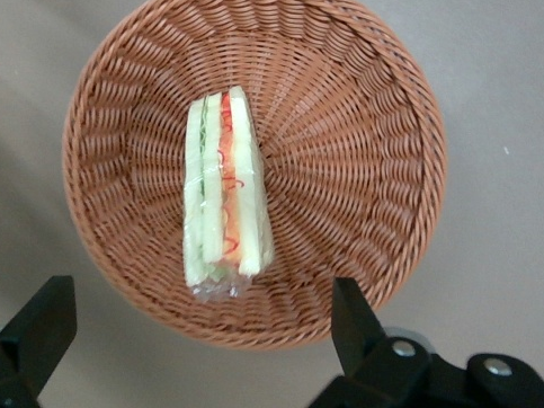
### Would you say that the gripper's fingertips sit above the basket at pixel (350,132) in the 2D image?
no

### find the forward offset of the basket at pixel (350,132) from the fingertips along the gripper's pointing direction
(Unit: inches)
7.8

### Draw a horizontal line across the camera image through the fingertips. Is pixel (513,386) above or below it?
below

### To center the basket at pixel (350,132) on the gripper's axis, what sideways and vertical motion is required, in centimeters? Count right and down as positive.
[10.4, -2.9]

